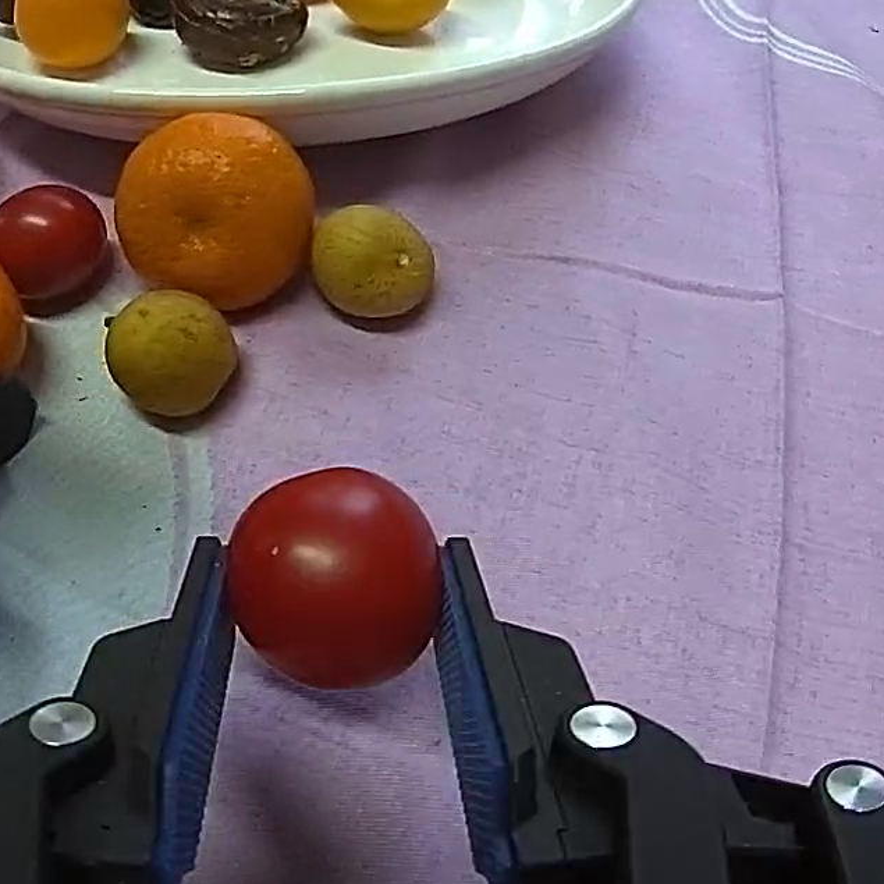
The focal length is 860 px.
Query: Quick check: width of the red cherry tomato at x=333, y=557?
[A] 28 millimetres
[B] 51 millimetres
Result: [A] 28 millimetres
